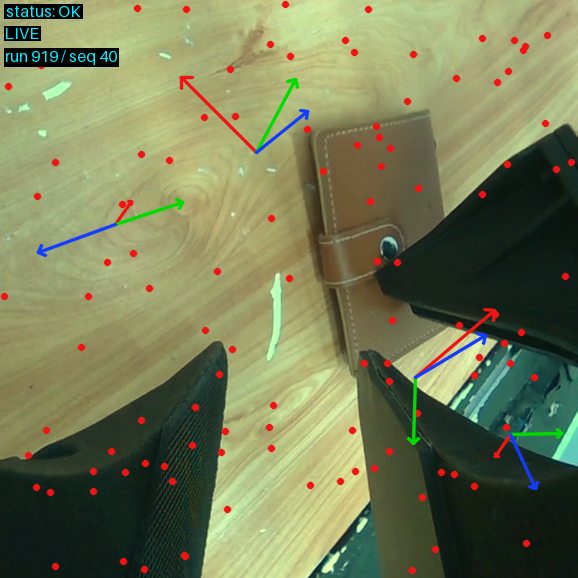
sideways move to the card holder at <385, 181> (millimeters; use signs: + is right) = +38
